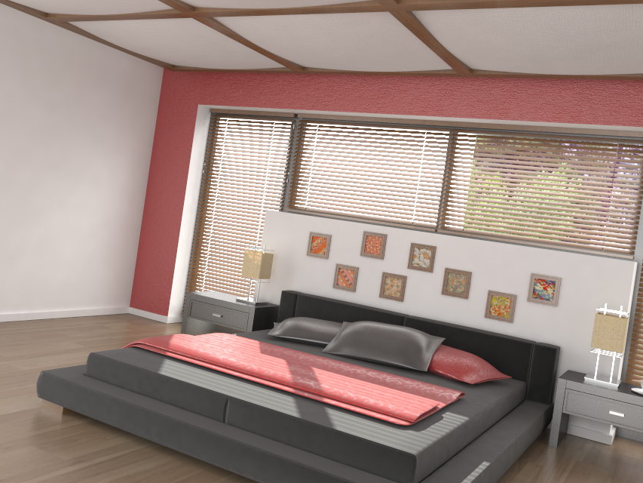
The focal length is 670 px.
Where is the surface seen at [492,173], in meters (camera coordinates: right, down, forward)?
(1.31, -0.52, 5.15)

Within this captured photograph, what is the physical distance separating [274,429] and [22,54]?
151 inches

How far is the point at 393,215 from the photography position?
5.52 meters

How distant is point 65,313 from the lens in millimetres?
5897

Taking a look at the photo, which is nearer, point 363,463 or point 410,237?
point 363,463

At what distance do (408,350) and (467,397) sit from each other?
593mm

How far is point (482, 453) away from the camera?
3.21 m

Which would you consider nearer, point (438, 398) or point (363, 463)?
point (363, 463)

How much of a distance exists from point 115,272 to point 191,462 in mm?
3666

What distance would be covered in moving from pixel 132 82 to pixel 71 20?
1.37m

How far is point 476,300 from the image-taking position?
487 centimetres

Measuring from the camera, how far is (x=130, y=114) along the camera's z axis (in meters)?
6.25

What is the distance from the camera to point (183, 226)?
20.9 ft

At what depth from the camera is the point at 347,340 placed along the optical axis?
4.44m

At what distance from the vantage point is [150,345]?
3761 millimetres

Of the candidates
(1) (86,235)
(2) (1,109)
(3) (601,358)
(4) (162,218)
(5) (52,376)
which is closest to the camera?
(5) (52,376)

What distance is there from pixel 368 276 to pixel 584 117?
1.95m

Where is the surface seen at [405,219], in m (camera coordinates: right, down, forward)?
(0.69, -0.18, 5.52)

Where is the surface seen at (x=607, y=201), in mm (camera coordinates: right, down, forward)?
(2044, -283, 4802)

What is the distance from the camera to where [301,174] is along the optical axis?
19.7ft

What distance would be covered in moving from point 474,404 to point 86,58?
14.1 feet

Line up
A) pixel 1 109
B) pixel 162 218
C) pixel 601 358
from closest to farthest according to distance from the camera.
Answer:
pixel 601 358, pixel 1 109, pixel 162 218

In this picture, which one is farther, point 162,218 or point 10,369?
point 162,218
